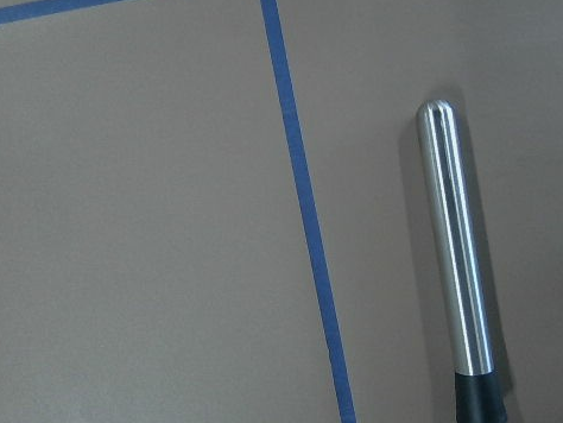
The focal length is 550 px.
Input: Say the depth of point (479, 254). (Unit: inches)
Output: Estimated at 14.1 in.
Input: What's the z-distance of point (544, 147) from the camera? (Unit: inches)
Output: That's 13.8 in.
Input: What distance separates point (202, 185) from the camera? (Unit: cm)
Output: Roughly 36.3 cm from the viewpoint.
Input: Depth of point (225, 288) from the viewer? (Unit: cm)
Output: About 36.8 cm.
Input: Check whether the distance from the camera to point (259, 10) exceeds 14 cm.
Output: Yep
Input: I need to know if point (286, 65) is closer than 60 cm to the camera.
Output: Yep
